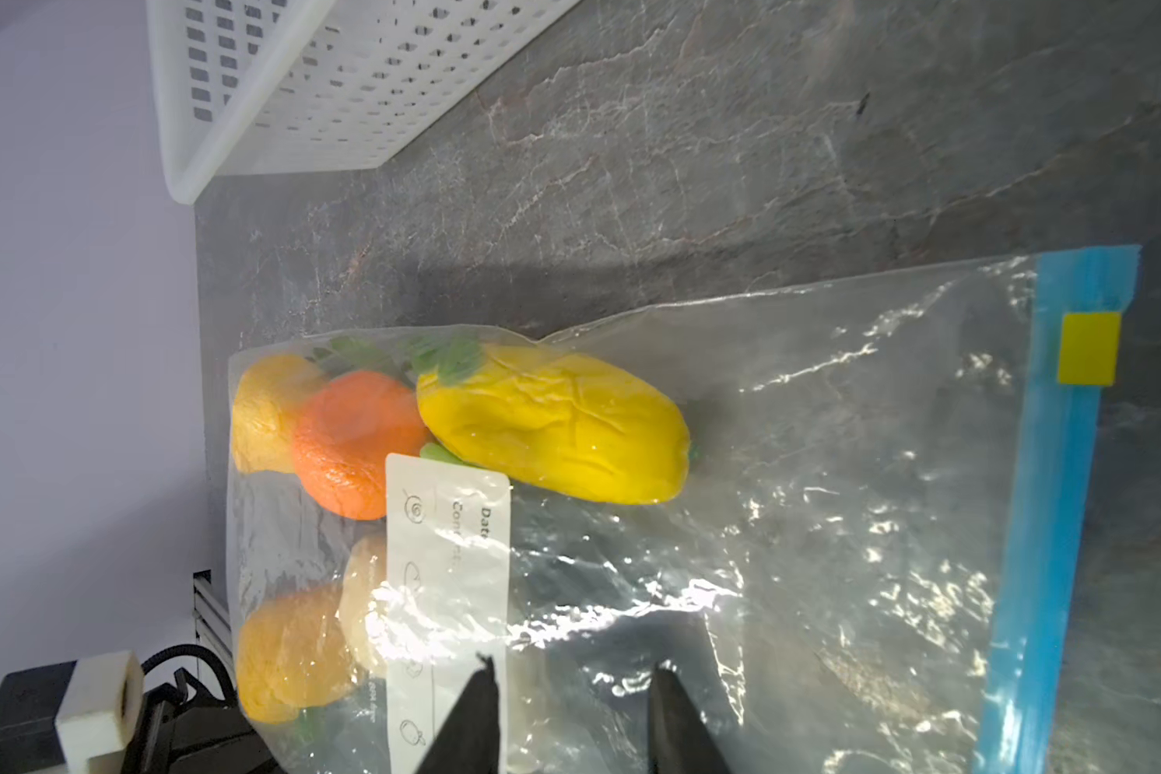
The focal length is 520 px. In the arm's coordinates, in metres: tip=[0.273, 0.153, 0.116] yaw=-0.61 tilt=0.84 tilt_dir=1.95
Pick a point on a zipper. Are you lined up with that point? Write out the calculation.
Zipper: pixel (1037, 557)
Spot straight below the gripper: (776, 555)
Gap right in the picture ≈ 0.062 m
Gap up in the picture ≈ 0.012 m
Picture right, in the arm's axes = (cos(yaw), sin(yaw)) = (cos(-0.61), sin(-0.61)) = (0.820, -0.573)
Picture up, in the arm's axes = (-sin(yaw), cos(yaw)) = (0.573, 0.820)
Move = gap right * picture right + gap up * picture up = 0.062 * (0.820, -0.573) + 0.012 * (0.573, 0.820) = (0.058, -0.026) m
Target = tip + move = (0.273, 0.153) + (0.058, -0.026) = (0.331, 0.127) m
Distance to move = sqrt(0.058^2 + (-0.026)^2) = 0.064 m
Lined up (within 0.02 m)? 0.064 >= 0.02, so no
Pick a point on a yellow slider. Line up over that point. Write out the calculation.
Yellow slider: pixel (1089, 349)
Spot straight below the gripper: (776, 555)
Gap right in the picture ≈ 0.069 m
Gap up in the picture ≈ 0.060 m
Picture right, in the arm's axes = (cos(yaw), sin(yaw)) = (cos(-0.61), sin(-0.61)) = (0.820, -0.573)
Picture up, in the arm's axes = (-sin(yaw), cos(yaw)) = (0.573, 0.820)
Move = gap right * picture right + gap up * picture up = 0.069 * (0.820, -0.573) + 0.060 * (0.573, 0.820) = (0.091, 0.010) m
Target = tip + move = (0.273, 0.153) + (0.091, 0.010) = (0.364, 0.163) m
Distance to move = sqrt(0.091^2 + 0.010^2) = 0.092 m
Already lined up (within 0.02 m)? 0.092 >= 0.02, so no
